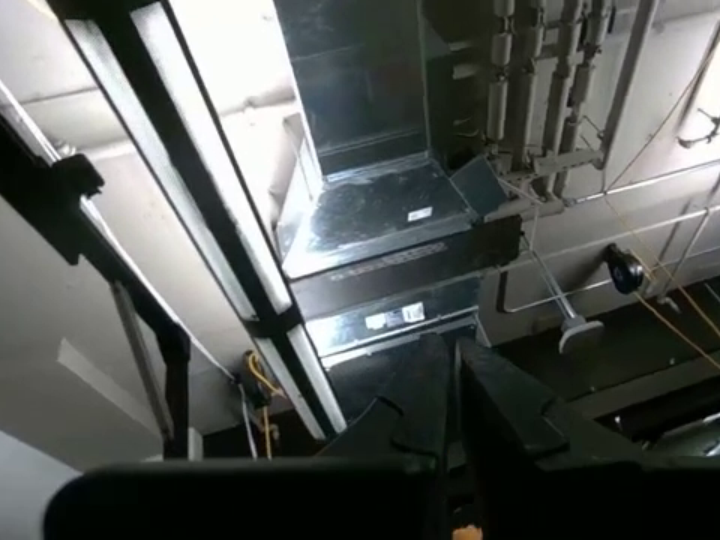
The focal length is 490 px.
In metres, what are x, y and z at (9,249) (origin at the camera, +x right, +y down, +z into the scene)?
(-1.632, -0.094, 2.454)

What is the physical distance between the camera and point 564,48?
2132 mm

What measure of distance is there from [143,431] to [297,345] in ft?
6.945

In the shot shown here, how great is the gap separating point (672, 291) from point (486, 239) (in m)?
2.755

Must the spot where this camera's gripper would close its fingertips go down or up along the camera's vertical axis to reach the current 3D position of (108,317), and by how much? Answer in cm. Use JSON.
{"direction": "down", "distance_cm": 25.0}

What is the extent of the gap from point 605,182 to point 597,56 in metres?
1.006

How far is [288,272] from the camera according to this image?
7.833ft

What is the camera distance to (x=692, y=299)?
411.9 cm

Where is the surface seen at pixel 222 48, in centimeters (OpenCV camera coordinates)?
(-56.2, -91.9, 208.3)

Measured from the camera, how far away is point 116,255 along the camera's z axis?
0.847 m

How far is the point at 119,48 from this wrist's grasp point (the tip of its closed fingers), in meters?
1.185

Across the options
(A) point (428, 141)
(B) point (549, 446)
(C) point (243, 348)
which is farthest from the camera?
(C) point (243, 348)

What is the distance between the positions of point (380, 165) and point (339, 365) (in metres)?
1.730

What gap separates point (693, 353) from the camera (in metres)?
3.835

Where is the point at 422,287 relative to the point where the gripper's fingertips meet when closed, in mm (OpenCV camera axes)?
(339, 80, 2641)

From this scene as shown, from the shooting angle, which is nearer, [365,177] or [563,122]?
[365,177]

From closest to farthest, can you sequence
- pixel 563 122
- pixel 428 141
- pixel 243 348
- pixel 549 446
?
1. pixel 549 446
2. pixel 428 141
3. pixel 563 122
4. pixel 243 348

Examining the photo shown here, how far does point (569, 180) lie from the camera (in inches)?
114.52

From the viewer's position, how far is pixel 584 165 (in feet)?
9.279

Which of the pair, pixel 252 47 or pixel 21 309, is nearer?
pixel 252 47

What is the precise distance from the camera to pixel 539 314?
4.171 meters

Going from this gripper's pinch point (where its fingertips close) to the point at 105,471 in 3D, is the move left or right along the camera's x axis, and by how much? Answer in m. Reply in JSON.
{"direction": "left", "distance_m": 0.041}

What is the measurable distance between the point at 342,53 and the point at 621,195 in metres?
2.408

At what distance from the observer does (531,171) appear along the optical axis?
255.5 centimetres

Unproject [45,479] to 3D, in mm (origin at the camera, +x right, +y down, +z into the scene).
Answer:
(-2032, 1364, 3372)

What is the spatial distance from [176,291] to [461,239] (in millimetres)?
1749

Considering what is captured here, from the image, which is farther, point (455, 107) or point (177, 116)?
point (455, 107)
